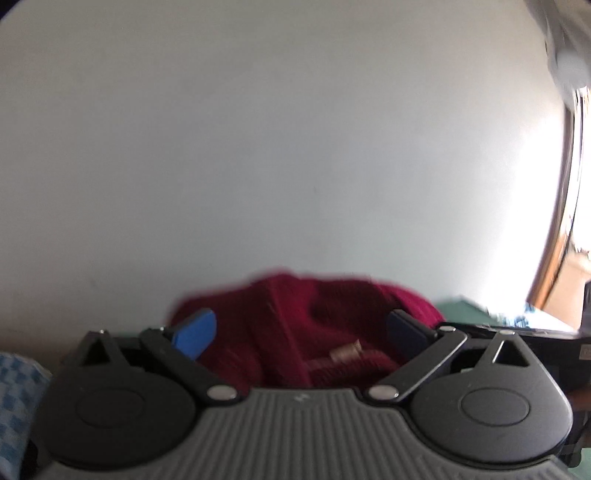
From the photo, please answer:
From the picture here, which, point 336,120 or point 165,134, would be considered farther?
point 336,120

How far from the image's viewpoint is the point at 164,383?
0.062 metres

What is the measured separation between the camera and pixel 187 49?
21.9 cm

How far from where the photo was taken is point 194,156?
0.897ft

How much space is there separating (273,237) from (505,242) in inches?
29.25

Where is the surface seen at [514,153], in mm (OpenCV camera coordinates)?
(599, -271, 574)

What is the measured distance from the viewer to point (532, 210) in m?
0.758

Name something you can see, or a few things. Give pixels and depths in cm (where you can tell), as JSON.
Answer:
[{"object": "blue-and-white checked cloth", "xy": [15, 399]}, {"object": "small tan tag", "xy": [347, 353]}, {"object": "plain pale wall", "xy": [259, 129], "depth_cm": 29.5}, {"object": "dark red knitted garment", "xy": [296, 314]}]

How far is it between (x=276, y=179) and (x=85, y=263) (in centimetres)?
25.3

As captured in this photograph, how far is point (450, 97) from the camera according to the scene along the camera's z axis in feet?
1.325

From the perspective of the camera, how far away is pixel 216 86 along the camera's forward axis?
253 mm

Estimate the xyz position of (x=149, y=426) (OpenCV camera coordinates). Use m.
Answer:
(-0.035, 0.041, 0.047)

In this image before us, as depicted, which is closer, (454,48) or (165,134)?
(165,134)

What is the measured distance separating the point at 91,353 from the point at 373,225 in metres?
0.399

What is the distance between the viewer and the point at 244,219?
0.325 metres

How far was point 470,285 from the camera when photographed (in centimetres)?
64.5

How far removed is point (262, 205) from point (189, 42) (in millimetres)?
215

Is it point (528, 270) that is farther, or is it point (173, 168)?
point (528, 270)
